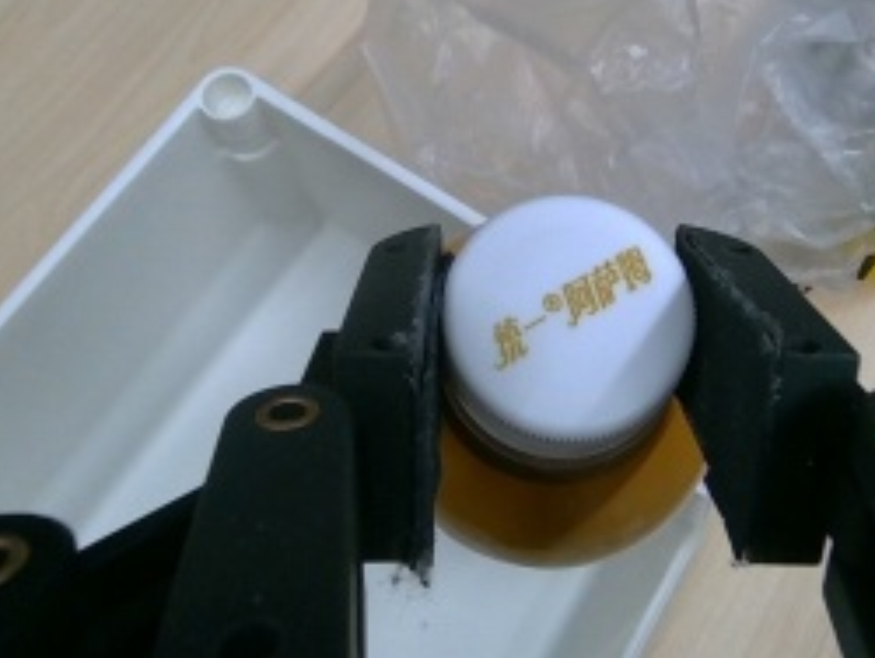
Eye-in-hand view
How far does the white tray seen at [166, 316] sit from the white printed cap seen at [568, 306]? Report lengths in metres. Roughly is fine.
0.23 metres

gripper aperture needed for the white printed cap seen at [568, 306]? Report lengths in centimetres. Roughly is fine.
3 centimetres

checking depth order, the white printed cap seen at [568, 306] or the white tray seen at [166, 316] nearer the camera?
the white printed cap

